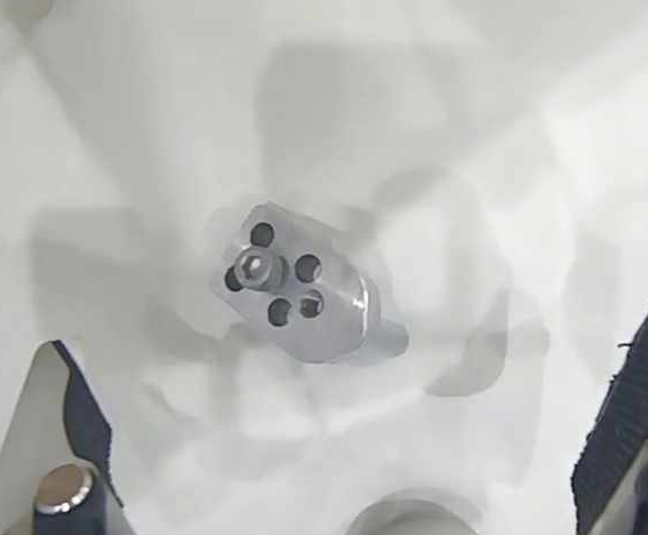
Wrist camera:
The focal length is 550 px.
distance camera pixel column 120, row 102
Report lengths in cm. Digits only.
14.1
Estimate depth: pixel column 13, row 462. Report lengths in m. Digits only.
0.090
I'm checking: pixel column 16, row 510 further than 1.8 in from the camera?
yes
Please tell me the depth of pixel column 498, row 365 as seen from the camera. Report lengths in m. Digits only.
0.156
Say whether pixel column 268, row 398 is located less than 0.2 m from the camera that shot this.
yes
